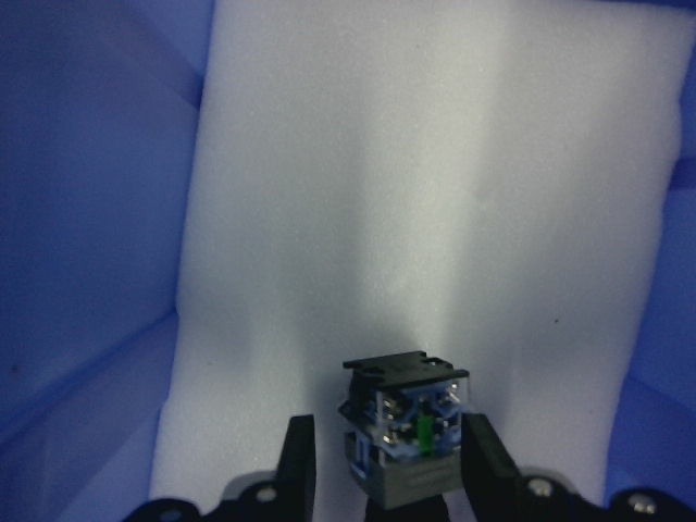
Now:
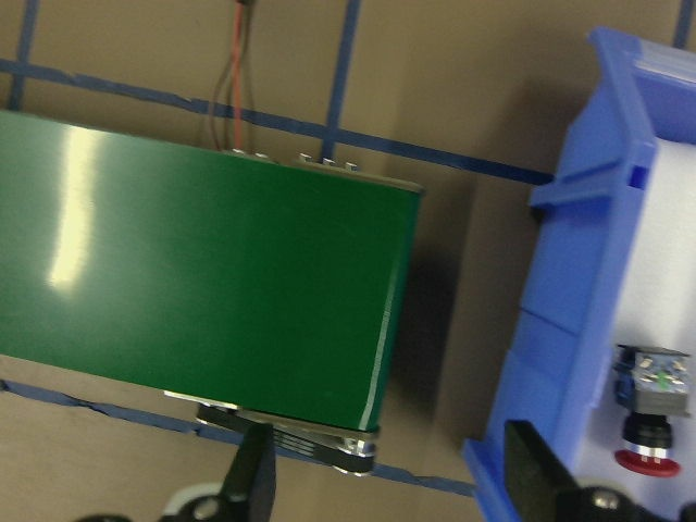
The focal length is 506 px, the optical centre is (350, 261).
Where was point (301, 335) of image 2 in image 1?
out of view
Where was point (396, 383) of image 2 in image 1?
out of view
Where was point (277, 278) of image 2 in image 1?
out of view
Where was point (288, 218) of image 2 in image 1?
out of view
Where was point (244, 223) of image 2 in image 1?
out of view
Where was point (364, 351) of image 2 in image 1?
out of view
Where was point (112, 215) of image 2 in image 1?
out of view
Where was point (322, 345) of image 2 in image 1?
out of view
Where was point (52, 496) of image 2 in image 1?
out of view
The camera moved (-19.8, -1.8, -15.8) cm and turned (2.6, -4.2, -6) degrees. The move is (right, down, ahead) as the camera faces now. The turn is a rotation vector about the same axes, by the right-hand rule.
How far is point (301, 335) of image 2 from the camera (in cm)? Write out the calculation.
In image 1: out of view, so can't triangulate
Depth ≈ 30.8 cm
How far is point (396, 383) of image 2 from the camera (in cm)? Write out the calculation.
In image 1: out of view, so can't triangulate
Depth ≈ 37.8 cm
